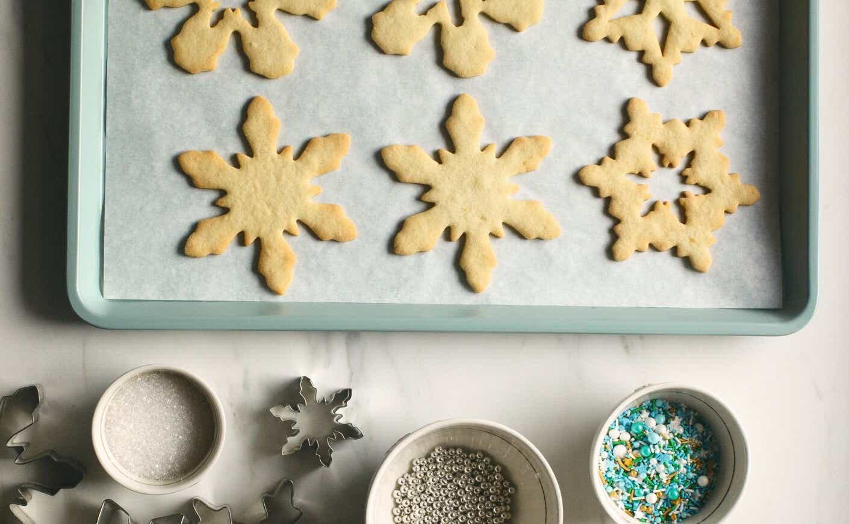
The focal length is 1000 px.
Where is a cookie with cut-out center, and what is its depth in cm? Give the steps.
Position in the image: (693, 173)
Opposite edges: (631, 100), (707, 270)
Apparent size = √((707 − 631)² + (270 − 100)²) = 186 px
Physical size ≈ 10.2 cm
Depth = focal length × physical size / apparent size = 1000 × 10.2 / 186 = 54.8 cm
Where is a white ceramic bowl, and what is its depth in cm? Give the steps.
Position in the image: (722, 434)
Opposite edges: (598, 434), (747, 461)
Apparent size = √((747 − 598)² + (461 − 434)²) = 151 px
Physical size ≈ 8.0 cm
Depth = focal length × physical size / apparent size = 1000 × 8.0 / 151 = 53.0 cm
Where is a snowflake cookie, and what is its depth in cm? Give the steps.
Position in the image: (470, 193)
Opposite edges: (457, 99), (489, 283)
Apparent size = √((489 − 457)² + (283 − 99)²) = 187 px
Physical size ≈ 10.1 cm
Depth = focal length × physical size / apparent size = 1000 × 10.1 / 187 = 54.0 cm
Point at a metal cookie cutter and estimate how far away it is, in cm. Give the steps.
Position in the image: (316, 421)
Opposite edges: (271, 414), (358, 428)
Apparent size = √((358 − 271)² + (428 − 414)²) = 88 px
Physical size ≈ 4.7 cm
Depth = focal length × physical size / apparent size = 1000 × 4.7 / 88 = 53.4 cm
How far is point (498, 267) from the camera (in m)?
0.545
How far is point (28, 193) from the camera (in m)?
0.548
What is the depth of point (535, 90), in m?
0.549
